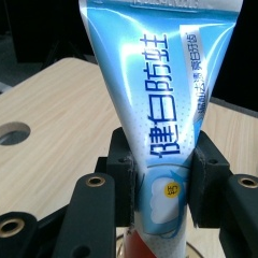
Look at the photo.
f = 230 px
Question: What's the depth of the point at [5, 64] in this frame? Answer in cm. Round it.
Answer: 175 centimeters.

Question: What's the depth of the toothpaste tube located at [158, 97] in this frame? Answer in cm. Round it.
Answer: 8 centimeters.

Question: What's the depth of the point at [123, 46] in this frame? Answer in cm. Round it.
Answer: 8 centimeters.

